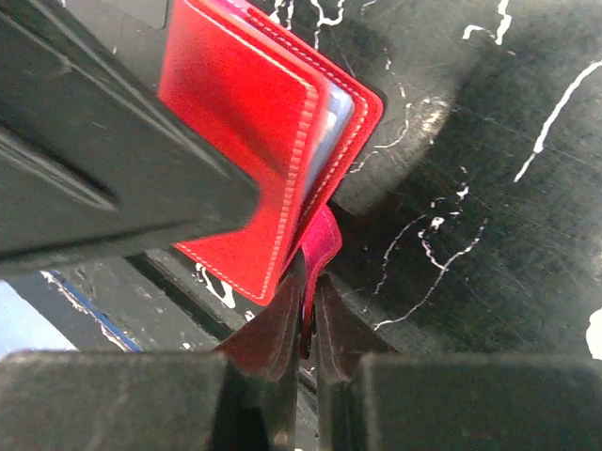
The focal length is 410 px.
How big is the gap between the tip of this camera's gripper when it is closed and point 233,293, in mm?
63

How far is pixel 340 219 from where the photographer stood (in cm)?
15.4

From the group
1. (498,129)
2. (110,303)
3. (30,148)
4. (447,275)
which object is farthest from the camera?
(110,303)

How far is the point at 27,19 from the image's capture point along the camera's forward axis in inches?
2.85

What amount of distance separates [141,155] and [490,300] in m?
0.118

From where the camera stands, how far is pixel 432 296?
0.147m

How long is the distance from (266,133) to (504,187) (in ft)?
0.239

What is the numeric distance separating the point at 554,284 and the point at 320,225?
0.259ft

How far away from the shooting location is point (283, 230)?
0.132 metres

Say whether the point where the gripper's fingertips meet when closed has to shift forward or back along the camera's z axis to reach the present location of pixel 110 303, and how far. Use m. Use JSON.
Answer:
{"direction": "forward", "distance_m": 0.117}

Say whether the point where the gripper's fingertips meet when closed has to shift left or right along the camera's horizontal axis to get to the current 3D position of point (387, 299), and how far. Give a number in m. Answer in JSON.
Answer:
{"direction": "right", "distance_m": 0.031}

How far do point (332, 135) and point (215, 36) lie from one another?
40mm

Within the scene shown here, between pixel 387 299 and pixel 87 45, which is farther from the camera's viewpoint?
pixel 387 299

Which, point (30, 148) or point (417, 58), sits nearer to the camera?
point (30, 148)

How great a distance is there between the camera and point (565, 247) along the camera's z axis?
0.119 metres

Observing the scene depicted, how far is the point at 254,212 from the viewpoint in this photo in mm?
103

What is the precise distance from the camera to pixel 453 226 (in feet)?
0.439

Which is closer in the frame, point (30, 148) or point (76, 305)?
point (30, 148)

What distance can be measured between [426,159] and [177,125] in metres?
0.078

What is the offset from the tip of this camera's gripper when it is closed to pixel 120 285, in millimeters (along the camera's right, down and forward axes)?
(-114, 16, 104)

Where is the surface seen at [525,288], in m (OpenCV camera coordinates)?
(0.073, 0.021, 0.130)

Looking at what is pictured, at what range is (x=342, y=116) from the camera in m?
0.112

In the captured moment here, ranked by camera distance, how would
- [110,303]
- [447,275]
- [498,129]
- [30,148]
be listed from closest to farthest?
[30,148] < [498,129] < [447,275] < [110,303]

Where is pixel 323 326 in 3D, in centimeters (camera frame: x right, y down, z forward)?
(0.5, 2.3, 9.4)

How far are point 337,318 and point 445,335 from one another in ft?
0.237

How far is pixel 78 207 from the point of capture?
81 millimetres

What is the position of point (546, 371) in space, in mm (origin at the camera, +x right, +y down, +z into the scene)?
(19, 12, 31)
